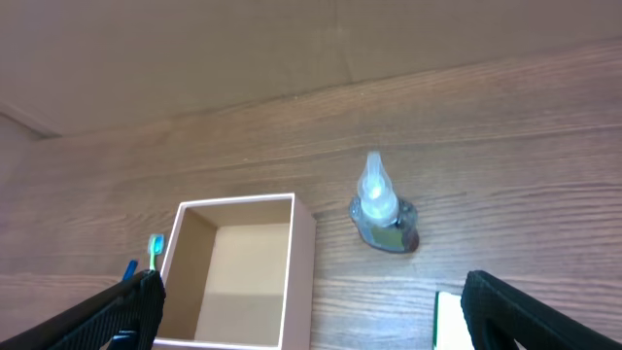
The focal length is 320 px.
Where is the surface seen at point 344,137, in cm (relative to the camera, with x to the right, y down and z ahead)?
(6.6, -6.5, 57.5)

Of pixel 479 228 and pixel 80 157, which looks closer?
pixel 479 228

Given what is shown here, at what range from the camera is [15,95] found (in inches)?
28.66

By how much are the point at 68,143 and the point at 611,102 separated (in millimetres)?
1169

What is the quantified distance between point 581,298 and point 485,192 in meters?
0.16

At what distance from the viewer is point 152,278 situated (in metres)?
0.09

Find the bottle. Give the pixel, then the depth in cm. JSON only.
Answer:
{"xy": [382, 210], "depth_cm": 34.9}

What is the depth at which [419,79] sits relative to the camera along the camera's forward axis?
0.59 metres

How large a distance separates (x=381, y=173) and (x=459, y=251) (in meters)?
0.19

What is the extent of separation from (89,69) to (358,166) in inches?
22.60

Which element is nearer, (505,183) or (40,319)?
(505,183)

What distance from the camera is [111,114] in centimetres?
76.3

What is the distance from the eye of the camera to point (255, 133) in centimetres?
65.2

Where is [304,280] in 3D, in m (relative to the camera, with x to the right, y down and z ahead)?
(-0.005, 0.143, 0.422)

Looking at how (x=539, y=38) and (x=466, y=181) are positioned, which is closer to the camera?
(x=466, y=181)

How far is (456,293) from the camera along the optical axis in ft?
1.31

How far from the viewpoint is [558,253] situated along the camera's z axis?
1.263 feet

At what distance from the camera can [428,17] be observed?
0.49m
